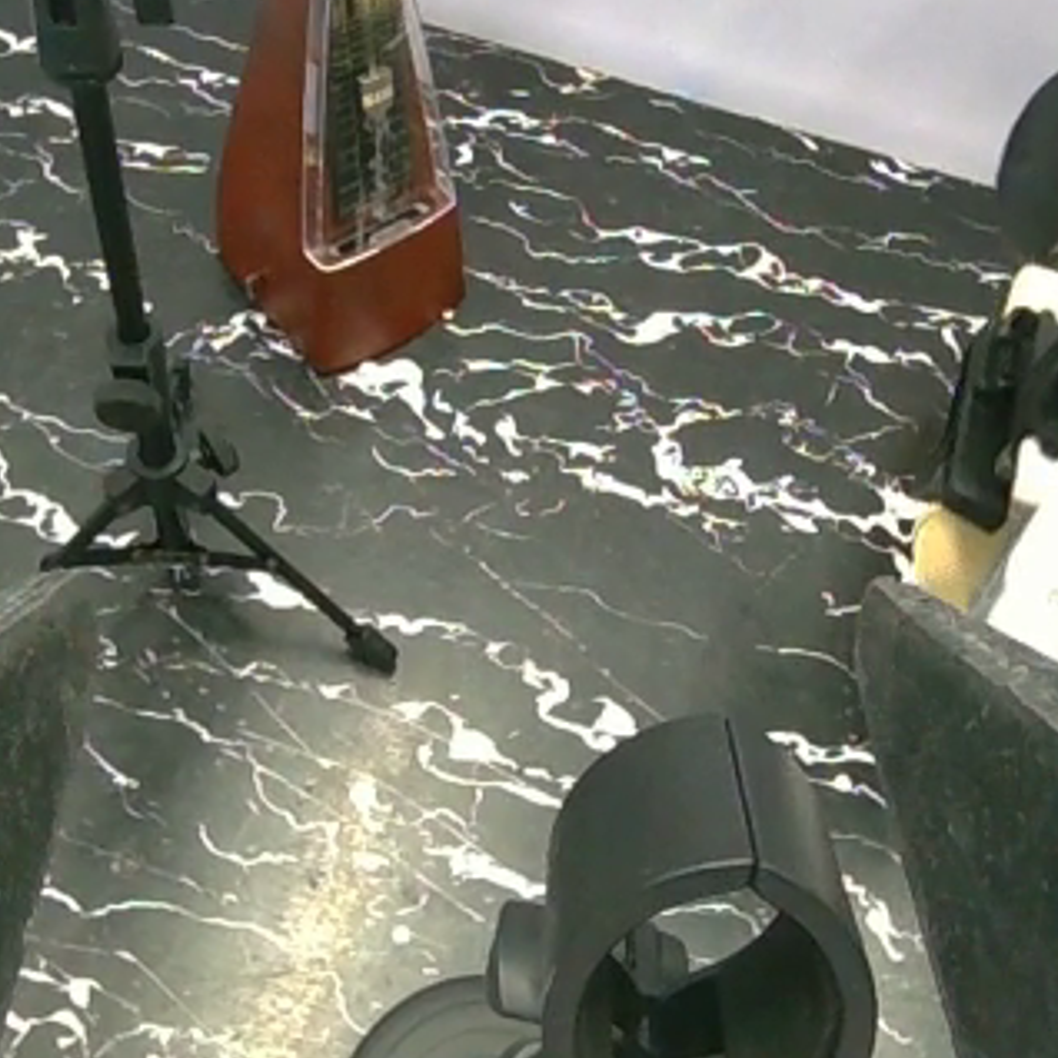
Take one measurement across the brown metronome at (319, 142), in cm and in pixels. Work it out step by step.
Actual span ≈ 10.3 cm
Edges: (224, 159), (437, 122)
Span in pixels = √((437 - 224)² + (159 - 122)²) = 216 px
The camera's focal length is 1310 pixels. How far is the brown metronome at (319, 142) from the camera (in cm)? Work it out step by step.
Distance from the camera = focal length × actual span / span in pixels = 1310 × 10.3 / 216 = 62.5 cm
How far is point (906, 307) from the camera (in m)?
0.699
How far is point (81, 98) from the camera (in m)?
0.346
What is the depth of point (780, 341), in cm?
67.6
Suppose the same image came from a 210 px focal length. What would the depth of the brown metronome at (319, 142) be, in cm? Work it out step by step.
Distance from the camera = focal length × actual span / span in pixels = 210 × 10.3 / 216 = 10.0 cm
